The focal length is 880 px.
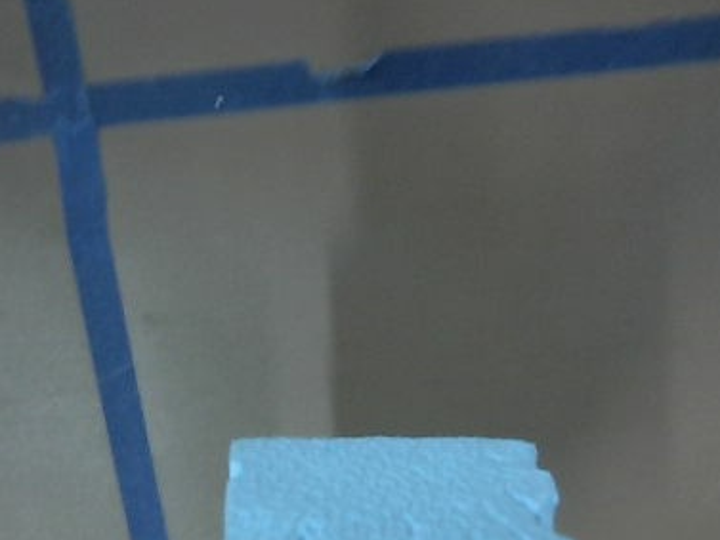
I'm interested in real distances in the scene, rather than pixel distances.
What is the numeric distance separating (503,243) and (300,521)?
9.4cm

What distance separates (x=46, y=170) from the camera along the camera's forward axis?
0.202 metres

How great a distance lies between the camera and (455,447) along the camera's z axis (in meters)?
0.164

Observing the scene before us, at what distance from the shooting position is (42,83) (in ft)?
0.646

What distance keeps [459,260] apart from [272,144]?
52mm

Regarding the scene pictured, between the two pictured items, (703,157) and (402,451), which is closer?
(402,451)

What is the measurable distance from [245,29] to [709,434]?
0.151 meters

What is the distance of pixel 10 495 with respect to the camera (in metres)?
0.224

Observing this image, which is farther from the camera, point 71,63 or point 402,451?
point 71,63

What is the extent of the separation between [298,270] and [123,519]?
0.272 feet

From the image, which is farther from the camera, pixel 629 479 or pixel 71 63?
pixel 629 479

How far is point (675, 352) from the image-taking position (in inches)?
8.60

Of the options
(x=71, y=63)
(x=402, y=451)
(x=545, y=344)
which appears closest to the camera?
(x=402, y=451)

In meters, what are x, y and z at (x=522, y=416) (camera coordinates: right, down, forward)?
(0.041, 0.037, 0.222)

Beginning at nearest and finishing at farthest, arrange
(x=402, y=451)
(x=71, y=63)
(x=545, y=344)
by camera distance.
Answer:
1. (x=402, y=451)
2. (x=71, y=63)
3. (x=545, y=344)

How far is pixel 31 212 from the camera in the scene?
20.5 cm

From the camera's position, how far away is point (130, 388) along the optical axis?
0.217 meters

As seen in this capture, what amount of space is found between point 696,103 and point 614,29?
2.6 centimetres

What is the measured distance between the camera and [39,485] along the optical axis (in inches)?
8.81

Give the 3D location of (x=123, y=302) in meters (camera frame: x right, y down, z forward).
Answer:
(-0.057, 0.008, 0.211)

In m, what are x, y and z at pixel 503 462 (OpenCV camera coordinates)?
(0.026, 0.035, 0.159)

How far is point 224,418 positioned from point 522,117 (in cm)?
10.2

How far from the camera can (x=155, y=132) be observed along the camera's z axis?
0.658 ft
